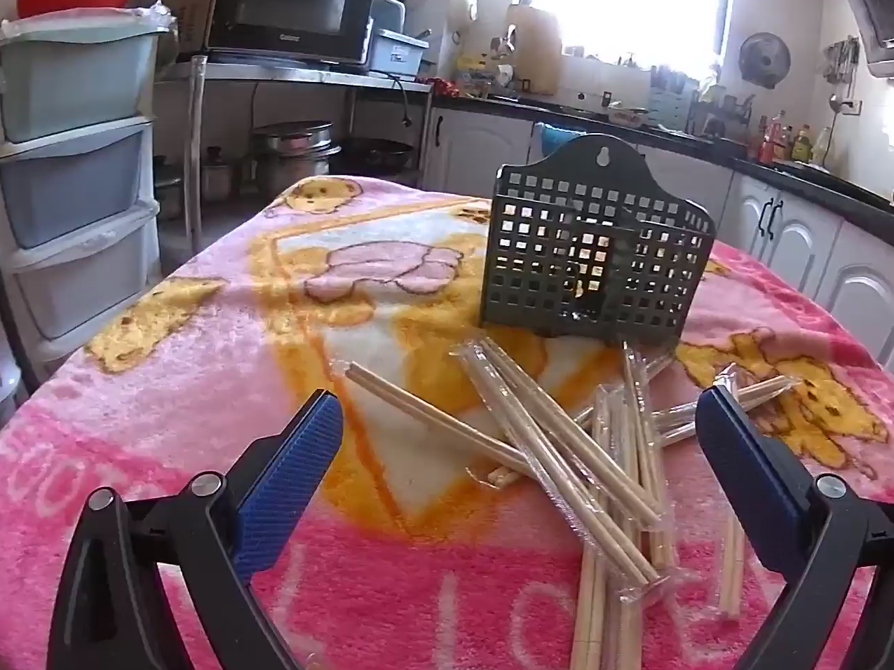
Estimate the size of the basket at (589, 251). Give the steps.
Real size ≈ 17.4 cm
Opposite edges: (590, 336), (612, 136)
Size in the image = √((612 - 590)² + (336 - 136)²) = 201 px
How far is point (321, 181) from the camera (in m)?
0.643
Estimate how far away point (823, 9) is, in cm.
154.4
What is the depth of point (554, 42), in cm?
195.5
